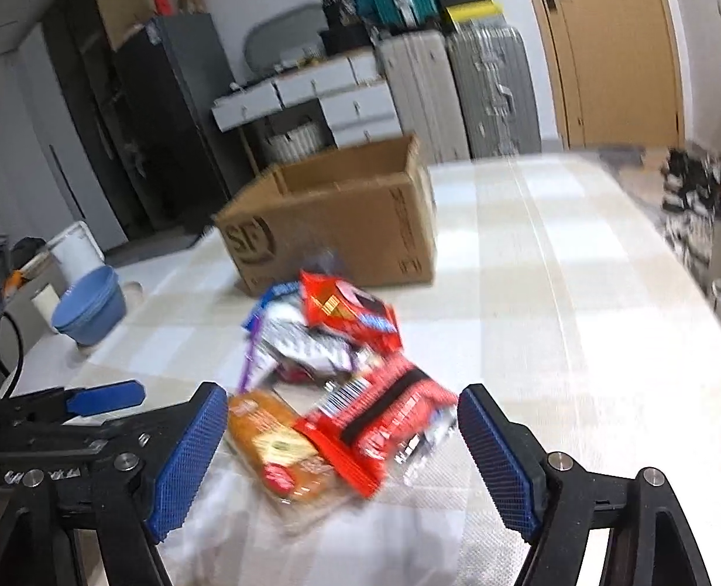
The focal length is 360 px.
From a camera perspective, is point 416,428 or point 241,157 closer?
point 416,428

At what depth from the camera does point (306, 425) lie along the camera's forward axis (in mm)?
196

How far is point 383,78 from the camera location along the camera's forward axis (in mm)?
1541

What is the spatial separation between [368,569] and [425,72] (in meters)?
1.785

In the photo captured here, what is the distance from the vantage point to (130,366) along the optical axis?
366mm

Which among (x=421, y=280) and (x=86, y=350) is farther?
(x=86, y=350)

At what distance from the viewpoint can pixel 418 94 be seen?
1.530 m

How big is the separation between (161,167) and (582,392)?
268.7cm

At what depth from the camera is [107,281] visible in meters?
0.560

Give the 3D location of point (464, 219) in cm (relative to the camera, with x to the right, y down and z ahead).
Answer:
(13.1, -9.3, 43.4)

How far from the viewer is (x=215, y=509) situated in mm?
195

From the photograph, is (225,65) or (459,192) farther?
(225,65)

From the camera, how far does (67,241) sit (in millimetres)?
802

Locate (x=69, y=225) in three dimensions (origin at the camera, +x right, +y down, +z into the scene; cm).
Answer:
(-290.1, -69.4, 267.9)

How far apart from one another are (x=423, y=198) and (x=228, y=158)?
2.125m

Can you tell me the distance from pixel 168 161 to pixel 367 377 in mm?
2504

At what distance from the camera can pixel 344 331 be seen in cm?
25.3
